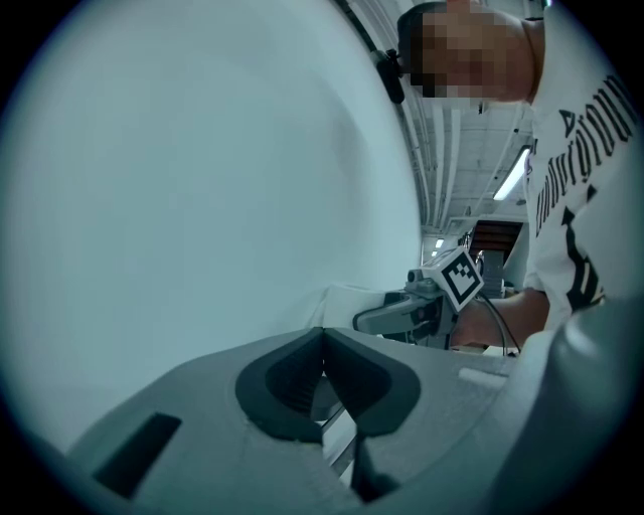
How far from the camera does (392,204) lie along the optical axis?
2.159 feet

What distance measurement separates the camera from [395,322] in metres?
0.170

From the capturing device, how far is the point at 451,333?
6.34 inches

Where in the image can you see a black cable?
(495, 316)

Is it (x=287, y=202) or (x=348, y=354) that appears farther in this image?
(x=287, y=202)

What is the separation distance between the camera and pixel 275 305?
0.177 metres

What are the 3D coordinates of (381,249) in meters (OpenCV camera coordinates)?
(0.213, -0.019, 0.529)

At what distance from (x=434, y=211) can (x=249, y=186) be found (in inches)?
137.34

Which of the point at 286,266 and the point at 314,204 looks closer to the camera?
the point at 286,266

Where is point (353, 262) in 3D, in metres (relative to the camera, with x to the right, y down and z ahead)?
(0.070, 0.016, 0.344)

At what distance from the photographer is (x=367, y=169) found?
38.6cm

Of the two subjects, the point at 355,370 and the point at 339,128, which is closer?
the point at 355,370

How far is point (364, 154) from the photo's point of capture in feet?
1.204

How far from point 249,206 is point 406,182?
4.147 feet

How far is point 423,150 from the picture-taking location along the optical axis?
1.310 metres

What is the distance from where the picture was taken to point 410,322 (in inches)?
6.56

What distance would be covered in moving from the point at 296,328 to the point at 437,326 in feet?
0.635

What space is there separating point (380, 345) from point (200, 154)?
197mm
